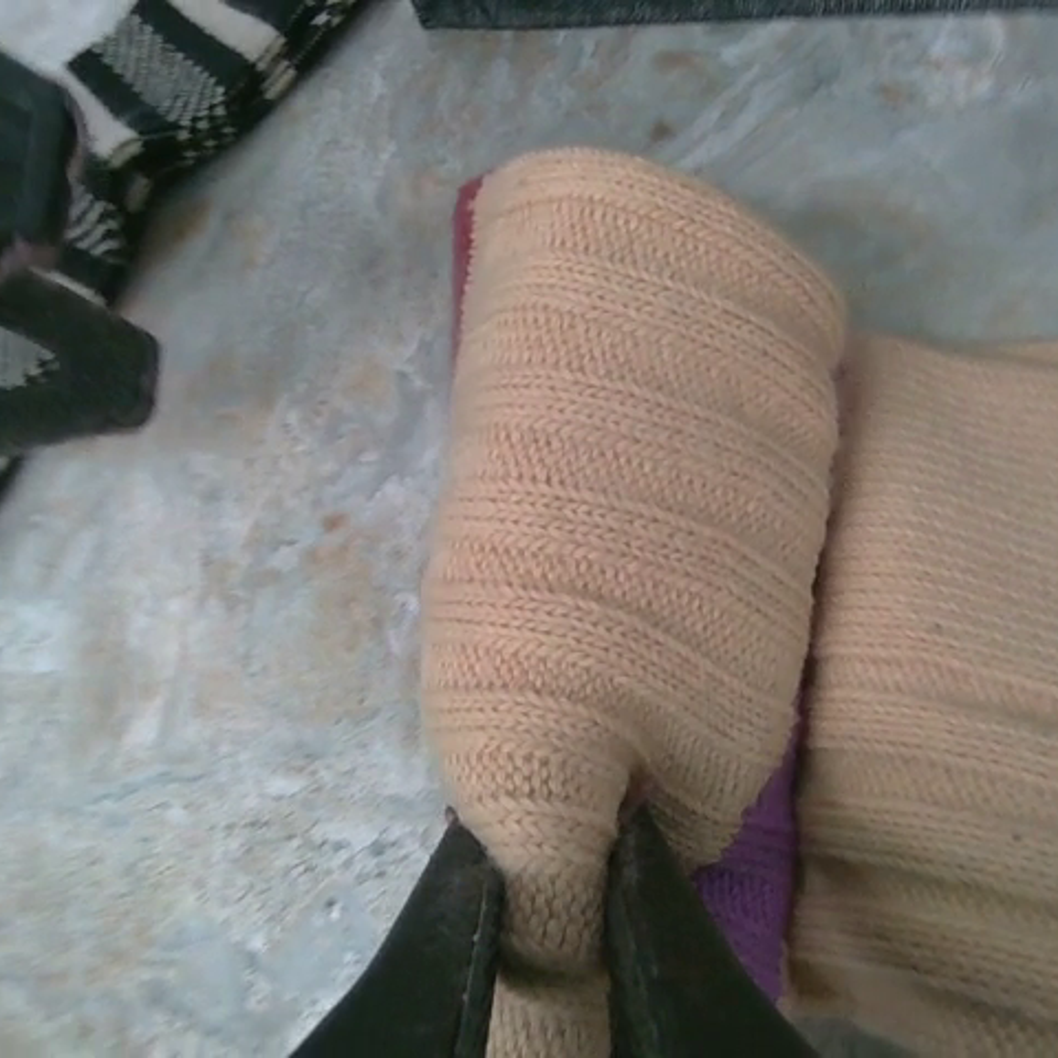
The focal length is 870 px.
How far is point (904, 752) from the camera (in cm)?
9.1
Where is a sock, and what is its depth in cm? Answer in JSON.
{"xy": [1015, 794], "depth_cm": 8.7}
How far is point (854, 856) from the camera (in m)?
0.092
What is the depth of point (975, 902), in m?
0.086
